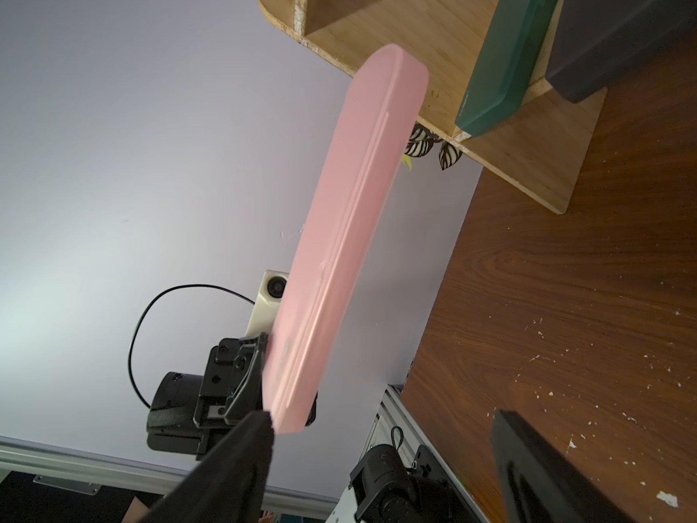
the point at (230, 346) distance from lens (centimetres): 29.4
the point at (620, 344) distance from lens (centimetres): 29.0
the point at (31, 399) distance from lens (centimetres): 58.2
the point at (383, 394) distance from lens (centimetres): 72.7
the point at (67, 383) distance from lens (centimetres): 59.2
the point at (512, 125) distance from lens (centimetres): 38.9
